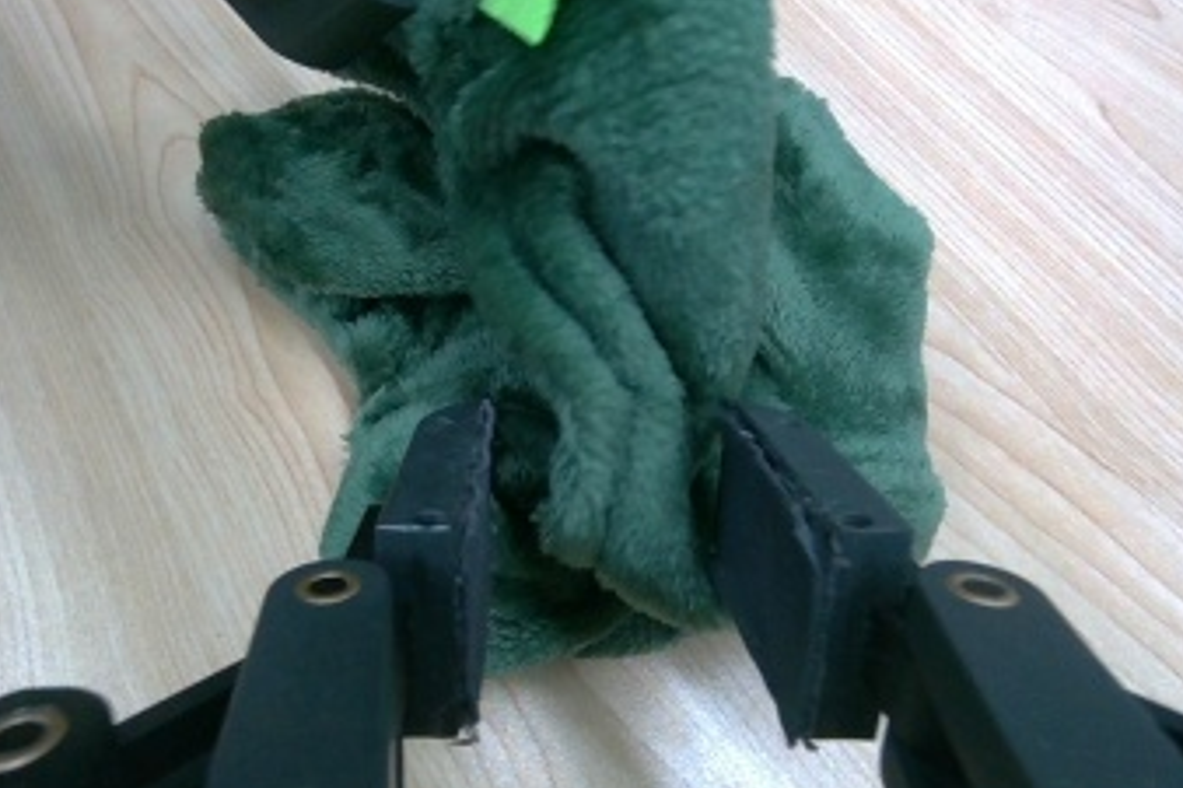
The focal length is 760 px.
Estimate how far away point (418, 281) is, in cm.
14.8
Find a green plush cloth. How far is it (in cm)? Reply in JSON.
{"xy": [582, 229], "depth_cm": 11.7}
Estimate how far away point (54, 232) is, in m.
0.187
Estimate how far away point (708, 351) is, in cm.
9.7
